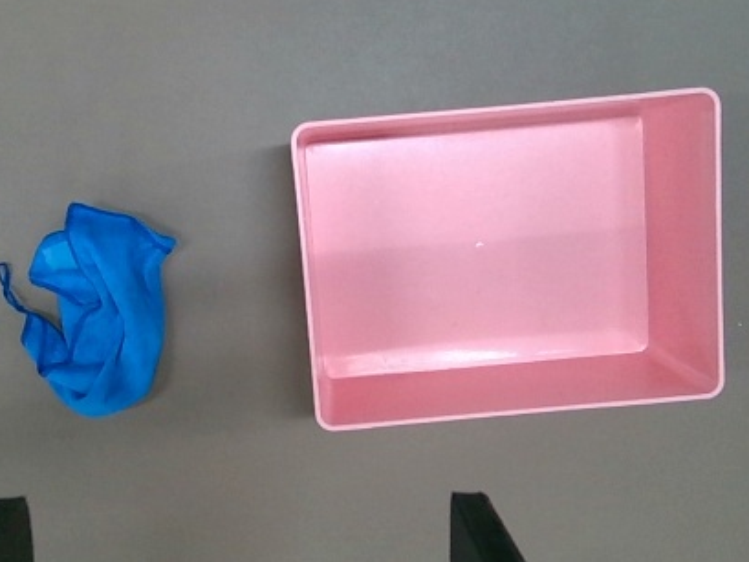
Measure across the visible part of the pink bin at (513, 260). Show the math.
Physical size ≈ 33.1 cm
Edges: (305, 278), (717, 241)
Size in the image = √((717 - 305)² + (278 - 241)²) = 414 px
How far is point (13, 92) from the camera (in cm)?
62.7
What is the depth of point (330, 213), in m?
0.631
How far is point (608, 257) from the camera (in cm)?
63.2
